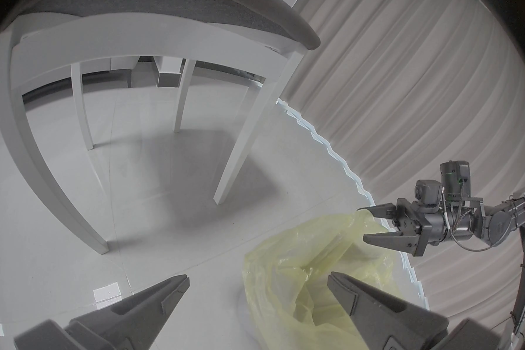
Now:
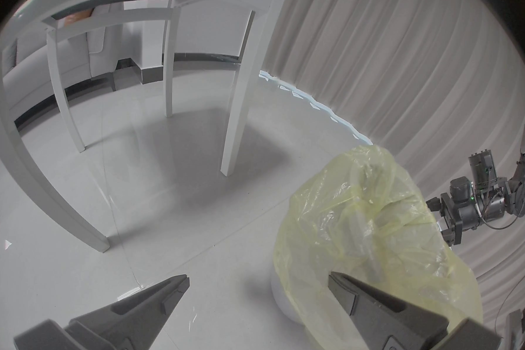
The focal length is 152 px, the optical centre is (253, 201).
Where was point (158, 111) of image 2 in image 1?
[167, 123]
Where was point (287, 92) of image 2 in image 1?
[292, 118]
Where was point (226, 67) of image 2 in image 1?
[241, 82]
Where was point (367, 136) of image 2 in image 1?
[358, 175]
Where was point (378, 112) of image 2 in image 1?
[373, 154]
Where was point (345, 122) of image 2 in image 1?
[341, 158]
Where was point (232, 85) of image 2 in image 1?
[241, 105]
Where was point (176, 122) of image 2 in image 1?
[182, 139]
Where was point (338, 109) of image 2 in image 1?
[336, 144]
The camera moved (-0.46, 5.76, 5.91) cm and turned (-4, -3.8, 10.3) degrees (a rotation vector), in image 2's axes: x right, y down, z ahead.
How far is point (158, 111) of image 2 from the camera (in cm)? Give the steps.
In image 1: (167, 123)
Lens distortion: too large to triangulate
Depth by eye ≈ 49.7 cm
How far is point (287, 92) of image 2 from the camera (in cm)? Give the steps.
In image 1: (292, 118)
Lens distortion: too large to triangulate
Depth by eye ≈ 116.6 cm
